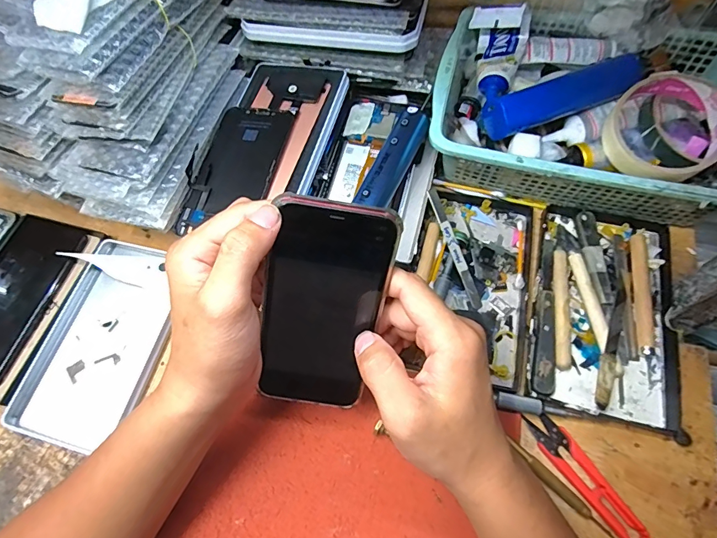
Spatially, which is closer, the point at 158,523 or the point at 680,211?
the point at 158,523

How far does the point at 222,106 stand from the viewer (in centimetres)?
39.6

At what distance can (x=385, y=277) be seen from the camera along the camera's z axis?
25.9 cm

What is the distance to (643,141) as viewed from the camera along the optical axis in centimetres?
37.9

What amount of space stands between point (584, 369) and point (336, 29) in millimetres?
365

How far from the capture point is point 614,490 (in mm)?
309

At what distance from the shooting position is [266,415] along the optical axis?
33.3 cm

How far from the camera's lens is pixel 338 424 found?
331 mm

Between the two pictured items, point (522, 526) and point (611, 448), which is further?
point (611, 448)

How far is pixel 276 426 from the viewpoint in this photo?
33.0cm

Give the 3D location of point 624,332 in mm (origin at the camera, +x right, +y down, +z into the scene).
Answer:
(217, 52, 362)

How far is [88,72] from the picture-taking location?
0.947 ft

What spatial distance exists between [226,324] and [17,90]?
11.88 inches

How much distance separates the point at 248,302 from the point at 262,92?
28.1 centimetres

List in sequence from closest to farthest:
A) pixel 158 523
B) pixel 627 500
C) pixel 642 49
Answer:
pixel 158 523
pixel 627 500
pixel 642 49

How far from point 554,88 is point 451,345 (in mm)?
266

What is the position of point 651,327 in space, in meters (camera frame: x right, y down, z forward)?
(0.232, 0.047, 0.354)

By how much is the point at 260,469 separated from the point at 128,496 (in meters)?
0.10

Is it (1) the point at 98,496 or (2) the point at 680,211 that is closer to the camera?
(1) the point at 98,496

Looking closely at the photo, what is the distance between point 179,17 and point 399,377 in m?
0.34

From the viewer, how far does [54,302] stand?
37.9cm

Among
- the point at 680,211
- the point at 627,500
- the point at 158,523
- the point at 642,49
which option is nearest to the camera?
the point at 158,523

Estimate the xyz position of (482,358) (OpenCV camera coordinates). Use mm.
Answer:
(70, 51, 245)
